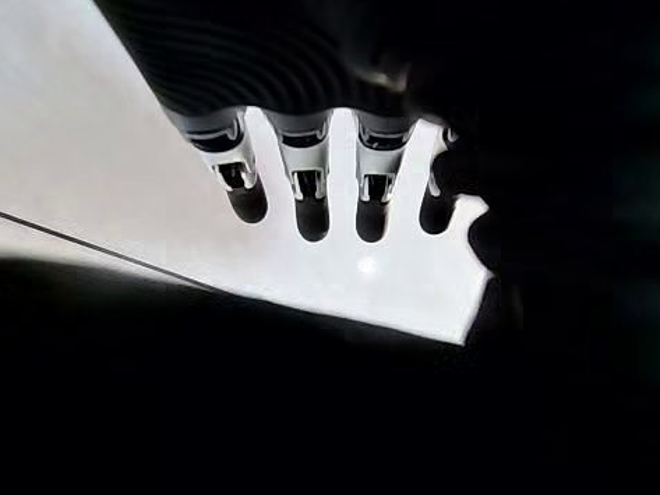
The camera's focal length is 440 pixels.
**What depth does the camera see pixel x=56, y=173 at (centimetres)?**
About 55.8 centimetres from the camera.

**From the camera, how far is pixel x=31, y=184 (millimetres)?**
It's 544 millimetres away.

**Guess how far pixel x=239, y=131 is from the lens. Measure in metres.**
0.101 metres from the camera.

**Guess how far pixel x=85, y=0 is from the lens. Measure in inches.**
Maybe 22.2 inches.

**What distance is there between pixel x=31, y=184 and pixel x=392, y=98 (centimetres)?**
59.8 centimetres or so.

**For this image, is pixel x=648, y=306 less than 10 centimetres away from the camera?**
Yes.

